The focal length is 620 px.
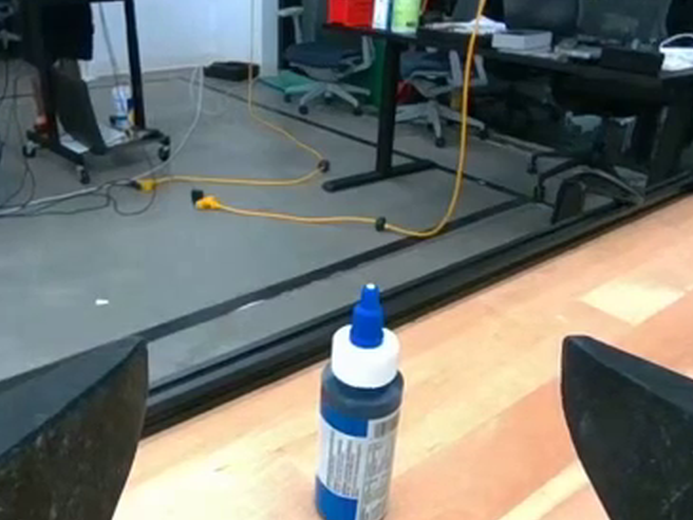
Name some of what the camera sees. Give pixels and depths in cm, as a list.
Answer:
- blue bottle (357, 416): 24.8 cm

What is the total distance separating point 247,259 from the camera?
7.402 ft

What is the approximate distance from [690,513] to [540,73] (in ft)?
8.54

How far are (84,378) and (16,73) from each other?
410.9 centimetres

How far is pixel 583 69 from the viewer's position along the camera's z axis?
2.03m

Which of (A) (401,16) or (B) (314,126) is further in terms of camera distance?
(B) (314,126)

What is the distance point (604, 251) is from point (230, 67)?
181.16 inches

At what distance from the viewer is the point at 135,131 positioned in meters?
2.95

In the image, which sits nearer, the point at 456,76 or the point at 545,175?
the point at 545,175

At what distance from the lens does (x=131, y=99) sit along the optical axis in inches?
121.77

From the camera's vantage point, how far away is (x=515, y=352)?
41.9cm

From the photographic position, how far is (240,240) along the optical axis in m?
2.40

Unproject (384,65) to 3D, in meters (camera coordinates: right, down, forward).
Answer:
(0.175, -0.930, 2.958)

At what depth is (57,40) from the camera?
9.441ft

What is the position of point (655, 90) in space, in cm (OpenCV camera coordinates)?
(95.8, -52.9, 197.8)

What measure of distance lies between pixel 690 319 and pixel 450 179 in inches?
109.54

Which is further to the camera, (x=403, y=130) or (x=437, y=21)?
(x=403, y=130)

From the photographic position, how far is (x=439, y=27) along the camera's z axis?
2392 mm
